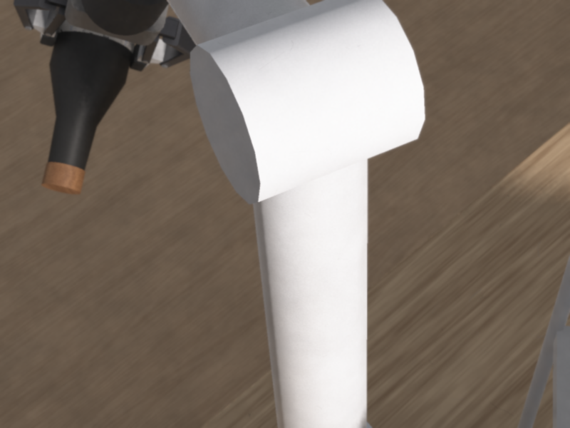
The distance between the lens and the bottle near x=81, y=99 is 31.9 inches.
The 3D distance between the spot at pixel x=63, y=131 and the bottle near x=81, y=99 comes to 1.1 inches.
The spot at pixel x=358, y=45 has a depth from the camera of 15.8 inches.
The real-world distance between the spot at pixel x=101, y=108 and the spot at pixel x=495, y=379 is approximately 14.2 inches.
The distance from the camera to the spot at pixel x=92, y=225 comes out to 72.0 inches.
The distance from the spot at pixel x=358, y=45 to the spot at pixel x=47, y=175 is 18.0 inches.
